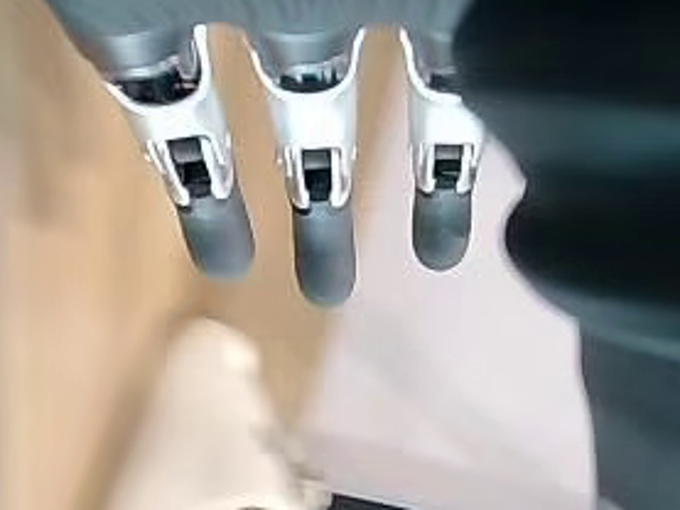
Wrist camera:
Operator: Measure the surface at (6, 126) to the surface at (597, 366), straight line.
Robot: roughly 12.7 centimeters
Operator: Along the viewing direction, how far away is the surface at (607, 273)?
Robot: roughly 5.5 centimeters
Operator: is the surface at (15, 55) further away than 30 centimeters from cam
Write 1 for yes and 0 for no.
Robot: 0
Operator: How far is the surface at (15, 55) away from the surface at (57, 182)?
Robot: roughly 3.6 centimeters
